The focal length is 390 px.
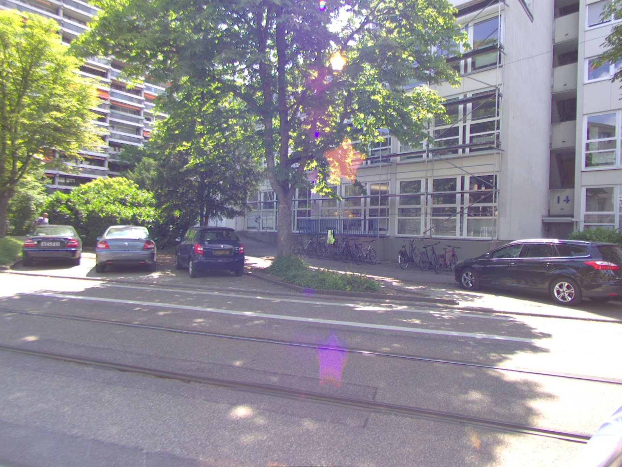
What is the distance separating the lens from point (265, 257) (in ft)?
60.2

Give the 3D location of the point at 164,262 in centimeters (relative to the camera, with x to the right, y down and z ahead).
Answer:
(-591, 111, 1550)

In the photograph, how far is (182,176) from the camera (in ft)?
53.2

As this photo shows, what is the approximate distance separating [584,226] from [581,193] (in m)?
1.66

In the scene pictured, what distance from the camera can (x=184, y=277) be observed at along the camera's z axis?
36.4 ft

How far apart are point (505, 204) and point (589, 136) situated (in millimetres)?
8354

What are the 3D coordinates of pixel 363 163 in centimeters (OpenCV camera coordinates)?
(298, -384, 2186)

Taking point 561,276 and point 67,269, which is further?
point 67,269

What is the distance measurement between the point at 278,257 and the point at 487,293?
6.18 meters

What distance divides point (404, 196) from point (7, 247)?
17817mm

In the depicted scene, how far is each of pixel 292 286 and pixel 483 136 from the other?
12.8 m

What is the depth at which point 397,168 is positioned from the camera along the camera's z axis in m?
20.3

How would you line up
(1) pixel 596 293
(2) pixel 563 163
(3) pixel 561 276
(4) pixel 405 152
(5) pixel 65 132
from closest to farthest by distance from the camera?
(1) pixel 596 293 → (3) pixel 561 276 → (5) pixel 65 132 → (4) pixel 405 152 → (2) pixel 563 163

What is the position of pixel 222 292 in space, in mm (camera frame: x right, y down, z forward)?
(-2090, 1323, 9077)

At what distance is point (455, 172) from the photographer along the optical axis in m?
18.3

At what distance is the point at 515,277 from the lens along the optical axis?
9981 mm

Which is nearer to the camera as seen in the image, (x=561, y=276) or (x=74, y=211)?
(x=561, y=276)

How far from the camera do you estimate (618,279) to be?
8326 millimetres

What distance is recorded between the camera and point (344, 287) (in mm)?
9189

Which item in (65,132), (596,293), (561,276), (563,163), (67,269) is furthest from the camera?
(563,163)

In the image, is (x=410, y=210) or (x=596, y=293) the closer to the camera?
(x=596, y=293)

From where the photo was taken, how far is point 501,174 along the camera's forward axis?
1670 centimetres

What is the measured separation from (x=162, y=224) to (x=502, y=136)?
16.3 meters
